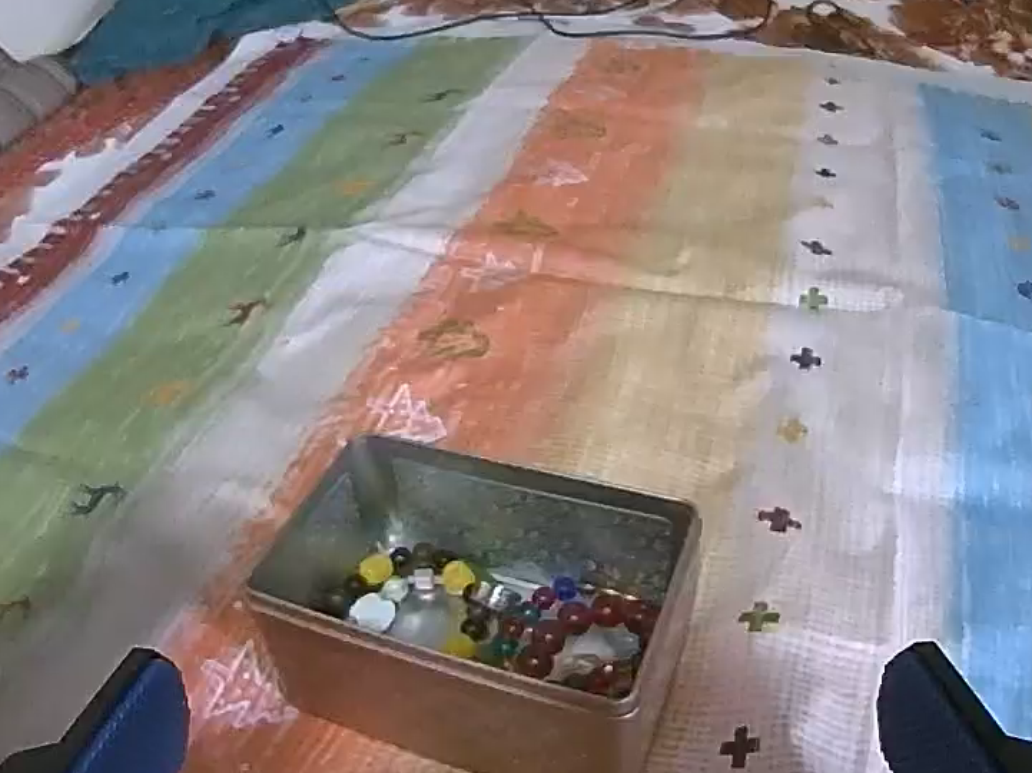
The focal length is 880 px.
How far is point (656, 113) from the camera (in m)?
0.68
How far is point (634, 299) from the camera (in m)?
0.50
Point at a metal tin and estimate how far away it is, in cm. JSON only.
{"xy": [394, 491], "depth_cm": 35.9}
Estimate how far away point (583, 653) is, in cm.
32.5
